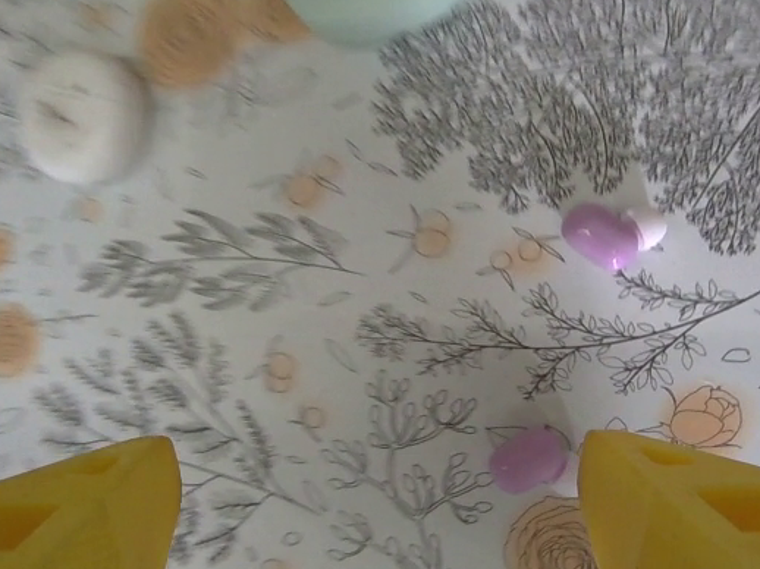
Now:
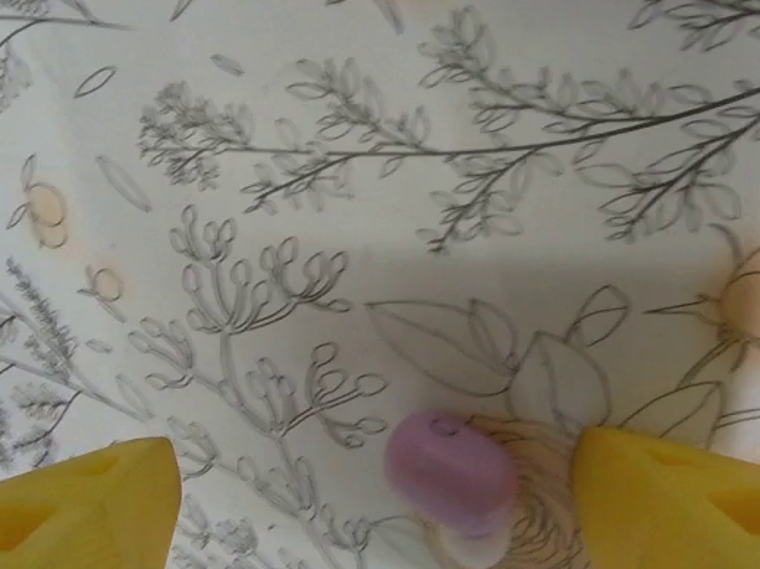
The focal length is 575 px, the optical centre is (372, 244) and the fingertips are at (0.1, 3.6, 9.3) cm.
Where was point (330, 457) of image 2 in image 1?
[454, 531]
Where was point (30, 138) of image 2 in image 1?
[279, 326]
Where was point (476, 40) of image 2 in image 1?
[549, 297]
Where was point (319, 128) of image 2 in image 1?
[466, 332]
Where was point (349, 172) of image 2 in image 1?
[481, 355]
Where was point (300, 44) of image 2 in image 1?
[460, 291]
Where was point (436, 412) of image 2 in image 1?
[523, 496]
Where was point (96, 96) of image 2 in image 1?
[333, 306]
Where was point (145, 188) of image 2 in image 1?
[355, 358]
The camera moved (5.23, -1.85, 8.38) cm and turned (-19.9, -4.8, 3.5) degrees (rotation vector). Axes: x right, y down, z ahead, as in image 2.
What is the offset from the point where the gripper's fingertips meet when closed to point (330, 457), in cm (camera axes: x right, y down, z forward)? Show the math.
In image 1: (454, 531)
Lens distortion: small
With the camera's turn undone = (454, 531) rotated by (19.9, 4.8, -3.5) degrees = (504, 307)
Parallax in x = 504 − 330 = 174 px
Pixels from centre = 504 − 372 = 132 px
Depth = (focal length × move right − pixels from centre × move ahead) / parallax = (575 × 5.23 − 132 × 8.38) / 174 = (3007.25 − 1106.16) / 174 = 1901.09 / 174 = 10.9 cm
Right of the camera = (x − centre x) × depth / focal length = (330 − 372) × 10.9 / 575 = -0.8 cm
Down from the camera = (y − centre y) × depth / focal length = (457 − 244) × 10.9 / 575 = 4.0 cm
From the fingertips = (right, down, depth) − fingertips = (-0.8, 4.0, 10.9) − (0.1, 3.6, 9.3) = (-0.9, 0.4, 1.6) cm
Between the fingers? maybe
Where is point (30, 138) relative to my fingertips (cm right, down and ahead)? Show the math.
In image 1: (279, 326)
Lens distortion: small
With the camera's turn undone = (279, 326) rotated by (19.9, 4.8, -3.5) degrees = (327, 128)
Parallax in x = 327 − 30 = 297 px
Pixels from centre = 327 − 372 = -45 px
Depth = (focal length × move right − pixels from centre × move ahead) / parallax = (575 × 5.23 − (-45) × 8.38) / 297 = (3007.25 − (-377.1)) / 297 = 3384.35 / 297 = 11.4 cm
Right of the camera = (x − centre x) × depth / focal length = (30 − 372) × 11.4 / 575 = -6.8 cm
Down from the camera = (y − centre y) × depth / focal length = (138 − 244) × 11.4 / 575 = -2.1 cm
From the fingertips = (right, down, depth) − fingertips = (-6.8, -2.1, 11.4) − (0.1, 3.6, 9.3) = (-6.9, -5.7, 2.1) cm
Between the fingers? no
